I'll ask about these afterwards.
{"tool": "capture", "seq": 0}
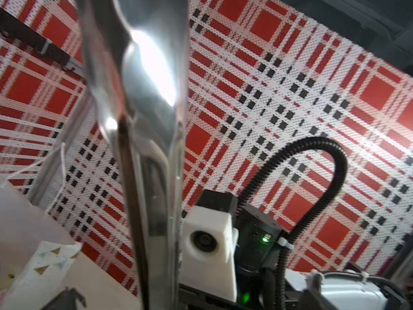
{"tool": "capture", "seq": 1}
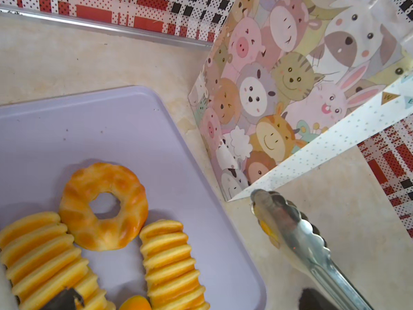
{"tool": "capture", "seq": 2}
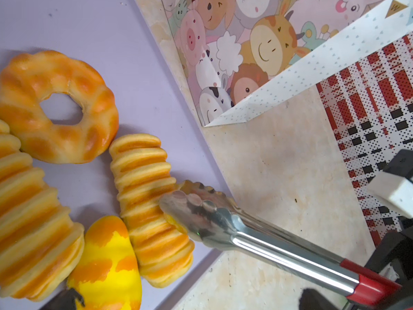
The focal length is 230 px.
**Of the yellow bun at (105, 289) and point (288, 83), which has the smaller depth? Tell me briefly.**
The yellow bun at (105, 289), by the look of it.

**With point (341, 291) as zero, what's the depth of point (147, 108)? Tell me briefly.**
0.088 m.

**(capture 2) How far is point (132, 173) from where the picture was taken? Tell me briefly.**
I'd estimate 0.219 m.

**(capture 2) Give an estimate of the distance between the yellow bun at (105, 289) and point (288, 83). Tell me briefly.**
~0.294 m

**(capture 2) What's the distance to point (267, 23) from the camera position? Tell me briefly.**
Roughly 0.265 m from the viewpoint.

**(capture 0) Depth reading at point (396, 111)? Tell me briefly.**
That's 0.703 m.

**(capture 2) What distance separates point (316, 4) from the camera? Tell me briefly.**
Around 0.234 m.

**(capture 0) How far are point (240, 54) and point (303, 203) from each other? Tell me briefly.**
Somewhere around 0.458 m.

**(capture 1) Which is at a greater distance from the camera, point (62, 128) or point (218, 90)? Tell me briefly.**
Point (218, 90) is further.

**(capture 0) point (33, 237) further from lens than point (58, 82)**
Nope

